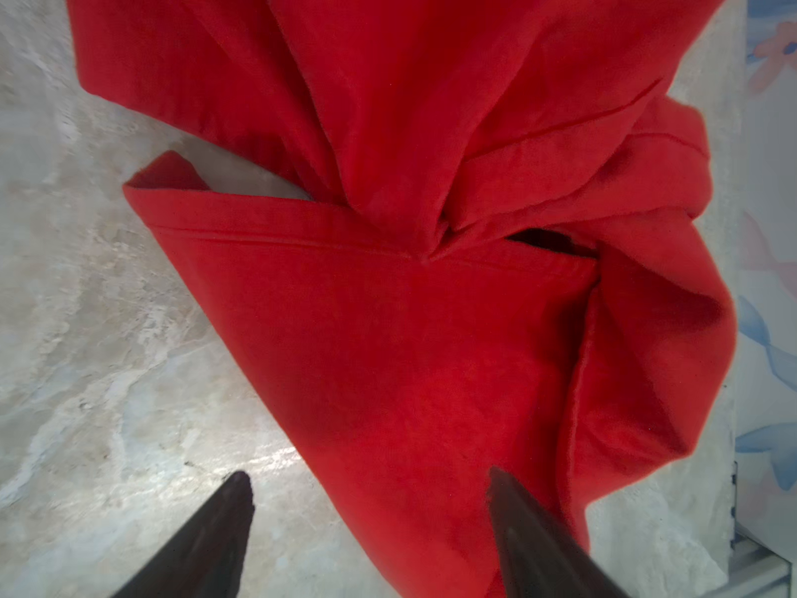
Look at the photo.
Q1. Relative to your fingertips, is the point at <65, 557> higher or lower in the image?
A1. lower

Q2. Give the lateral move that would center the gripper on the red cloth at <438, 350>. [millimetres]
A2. right by 32

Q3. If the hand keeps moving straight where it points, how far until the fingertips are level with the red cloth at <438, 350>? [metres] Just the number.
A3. 0.068

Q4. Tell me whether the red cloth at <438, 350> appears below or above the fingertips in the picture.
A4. above

